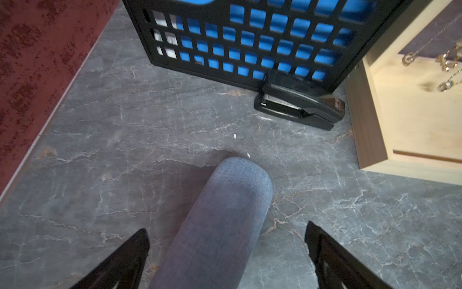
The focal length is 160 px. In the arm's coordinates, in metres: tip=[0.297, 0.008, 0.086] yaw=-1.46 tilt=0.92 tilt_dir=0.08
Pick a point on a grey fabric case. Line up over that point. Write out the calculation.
Grey fabric case: at (219, 220)
Spot straight below the gripper: (227, 233)
Offset right in the picture ≈ -0.007 m
Offset up in the picture ≈ 0.010 m
Picture right, in the arm's axes = (cos(yaw), sin(yaw)) = (cos(-1.46), sin(-1.46)) = (0.111, -0.994)
Picture up, in the arm's axes = (-sin(yaw), cos(yaw)) = (0.994, 0.111)
Move = offset right × picture right + offset up × picture up = -0.007 × (0.111, -0.994) + 0.010 × (0.994, 0.111) = (0.009, 0.008) m
Goal = tip + move = (0.297, 0.008) + (0.009, 0.008) = (0.306, 0.016) m
Length of the move = √(0.009² + 0.008²) = 0.012 m
Lined up already (within 0.02 m)? 0.012 < 0.02, so yes
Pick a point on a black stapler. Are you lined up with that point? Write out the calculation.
Black stapler: at (299, 110)
Spot straight below the gripper: (227, 233)
Offset right in the picture ≈ 0.093 m
Offset up in the picture ≈ 0.129 m
Picture right, in the arm's axes = (cos(yaw), sin(yaw)) = (cos(-1.46), sin(-1.46)) = (0.111, -0.994)
Picture up, in the arm's axes = (-sin(yaw), cos(yaw)) = (0.994, 0.111)
Move = offset right × picture right + offset up × picture up = 0.093 × (0.111, -0.994) + 0.129 × (0.994, 0.111) = (0.139, -0.078) m
Goal = tip + move = (0.297, 0.008) + (0.139, -0.078) = (0.436, -0.070) m
Length of the move = √(0.139² + (-0.078)²) = 0.159 m
Lined up (within 0.02 m)? 0.159 ≥ 0.02, so no
